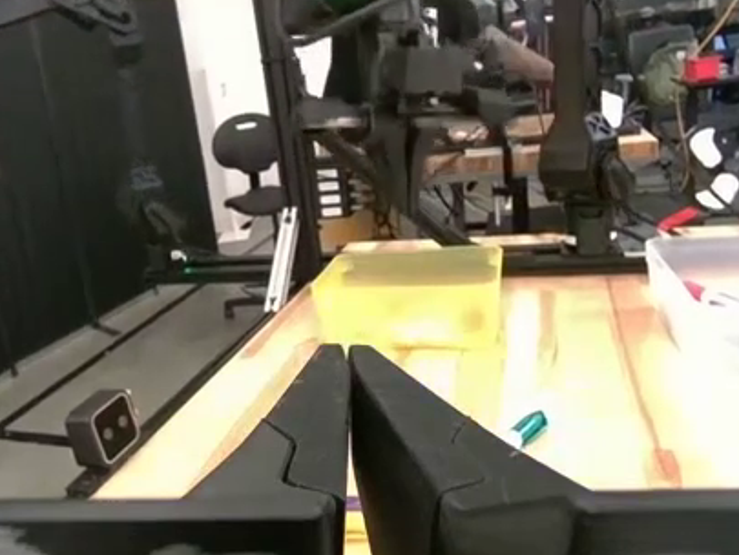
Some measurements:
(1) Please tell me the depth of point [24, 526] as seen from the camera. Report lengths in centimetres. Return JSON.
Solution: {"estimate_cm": 3.2}
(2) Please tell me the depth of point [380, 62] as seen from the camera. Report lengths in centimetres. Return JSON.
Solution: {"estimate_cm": 47.9}
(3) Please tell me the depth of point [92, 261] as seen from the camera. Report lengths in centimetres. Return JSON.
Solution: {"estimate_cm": 277.0}
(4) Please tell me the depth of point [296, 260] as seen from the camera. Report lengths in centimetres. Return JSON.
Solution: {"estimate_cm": 80.8}
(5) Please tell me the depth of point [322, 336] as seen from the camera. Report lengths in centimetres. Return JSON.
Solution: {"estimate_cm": 63.6}
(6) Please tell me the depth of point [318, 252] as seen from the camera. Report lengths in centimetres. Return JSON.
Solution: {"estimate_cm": 81.8}
